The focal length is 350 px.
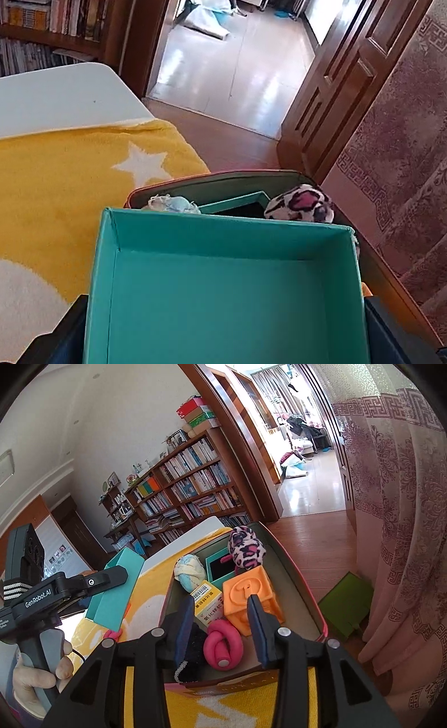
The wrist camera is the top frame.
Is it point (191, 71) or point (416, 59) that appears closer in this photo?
point (416, 59)

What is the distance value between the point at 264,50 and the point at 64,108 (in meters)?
2.845

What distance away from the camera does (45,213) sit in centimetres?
27.9

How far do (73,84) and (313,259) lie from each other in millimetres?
437

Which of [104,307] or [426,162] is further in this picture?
[426,162]

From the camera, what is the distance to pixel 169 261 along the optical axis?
0.405 feet

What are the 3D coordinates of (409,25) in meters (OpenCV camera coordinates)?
(0.540, -0.468, 0.860)

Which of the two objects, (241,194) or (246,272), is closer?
(246,272)

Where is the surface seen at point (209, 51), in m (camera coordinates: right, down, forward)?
(-0.106, -0.989, 2.556)

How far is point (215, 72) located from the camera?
2309 mm

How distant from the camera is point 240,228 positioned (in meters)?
0.116

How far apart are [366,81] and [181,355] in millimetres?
1134

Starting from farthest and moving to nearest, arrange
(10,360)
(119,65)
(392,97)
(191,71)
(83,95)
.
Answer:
(191,71) → (119,65) → (392,97) → (83,95) → (10,360)

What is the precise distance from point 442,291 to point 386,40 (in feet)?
2.722

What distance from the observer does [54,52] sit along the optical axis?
137.4 cm

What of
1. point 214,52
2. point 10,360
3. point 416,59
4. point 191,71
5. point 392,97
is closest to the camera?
point 10,360

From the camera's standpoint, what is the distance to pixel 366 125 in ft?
2.634

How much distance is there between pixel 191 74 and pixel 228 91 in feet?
0.867

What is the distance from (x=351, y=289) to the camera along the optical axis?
4.28 inches

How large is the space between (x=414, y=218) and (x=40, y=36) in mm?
1537

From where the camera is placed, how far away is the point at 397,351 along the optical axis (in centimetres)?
7.9

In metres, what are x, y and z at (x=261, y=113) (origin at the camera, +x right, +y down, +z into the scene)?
(0.222, -0.400, 2.054)

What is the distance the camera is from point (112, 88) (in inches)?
18.42
